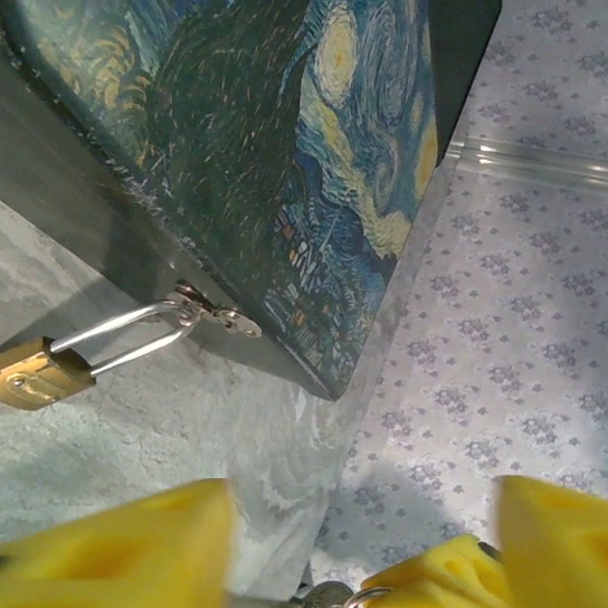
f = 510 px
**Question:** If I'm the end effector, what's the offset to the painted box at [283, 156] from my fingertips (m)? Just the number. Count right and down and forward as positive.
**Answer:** (-0.025, -0.047, +0.096)

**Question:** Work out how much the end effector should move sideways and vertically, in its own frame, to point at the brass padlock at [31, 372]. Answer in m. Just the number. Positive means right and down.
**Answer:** (-0.112, +0.021)

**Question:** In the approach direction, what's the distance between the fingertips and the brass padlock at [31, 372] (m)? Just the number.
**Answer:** 0.077

